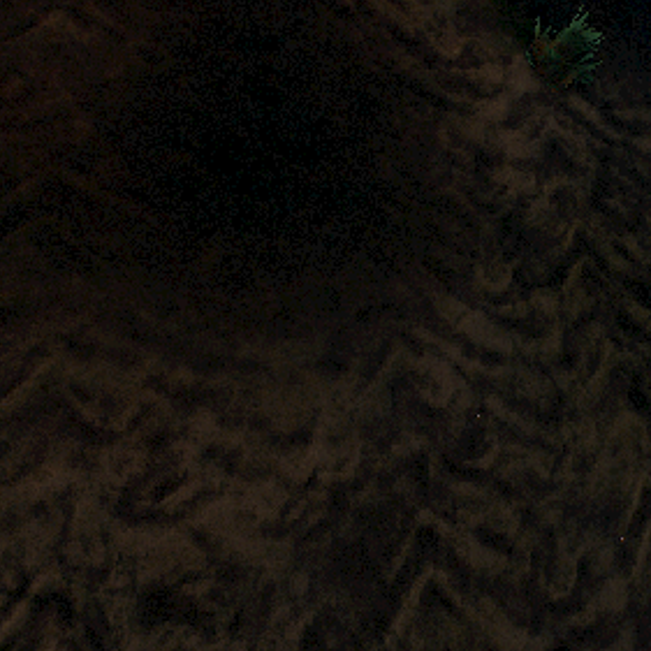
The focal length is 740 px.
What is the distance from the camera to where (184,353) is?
112 inches

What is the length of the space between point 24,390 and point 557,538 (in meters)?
2.35

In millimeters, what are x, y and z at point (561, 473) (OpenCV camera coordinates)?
(1127, 680, 3567)

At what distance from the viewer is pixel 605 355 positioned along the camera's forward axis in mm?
3932

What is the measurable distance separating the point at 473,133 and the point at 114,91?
1.93m

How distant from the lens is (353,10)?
12.3 ft

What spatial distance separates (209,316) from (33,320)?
2.03ft

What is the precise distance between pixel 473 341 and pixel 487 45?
6.27 ft

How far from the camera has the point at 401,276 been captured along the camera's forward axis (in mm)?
3421

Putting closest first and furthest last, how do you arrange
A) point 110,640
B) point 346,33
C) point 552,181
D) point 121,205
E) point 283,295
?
point 110,640
point 121,205
point 283,295
point 346,33
point 552,181

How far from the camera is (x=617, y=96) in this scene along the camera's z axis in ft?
15.6

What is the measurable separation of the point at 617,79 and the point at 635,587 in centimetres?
322

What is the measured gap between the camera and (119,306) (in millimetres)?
2782

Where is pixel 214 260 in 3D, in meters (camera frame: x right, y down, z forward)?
(-0.43, -0.27, 2.98)

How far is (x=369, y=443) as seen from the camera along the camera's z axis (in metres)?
3.12

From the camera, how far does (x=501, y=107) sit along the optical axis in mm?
4105

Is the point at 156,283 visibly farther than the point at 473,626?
No

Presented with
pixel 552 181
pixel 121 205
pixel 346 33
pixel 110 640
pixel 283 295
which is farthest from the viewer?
pixel 552 181

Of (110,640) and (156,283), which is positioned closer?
(110,640)

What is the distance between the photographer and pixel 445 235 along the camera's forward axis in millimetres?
3636

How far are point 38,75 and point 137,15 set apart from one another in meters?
0.55

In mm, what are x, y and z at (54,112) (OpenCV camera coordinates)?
(-1041, -837, 2861)

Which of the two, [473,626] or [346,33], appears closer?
[473,626]
